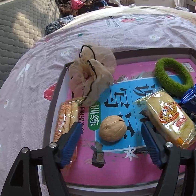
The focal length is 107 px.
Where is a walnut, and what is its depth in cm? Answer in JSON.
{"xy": [113, 128], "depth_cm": 11.9}
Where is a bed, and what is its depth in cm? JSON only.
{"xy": [139, 29], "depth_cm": 31.1}
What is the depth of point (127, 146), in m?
0.12
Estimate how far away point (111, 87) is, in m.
0.19
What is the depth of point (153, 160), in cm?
7.1
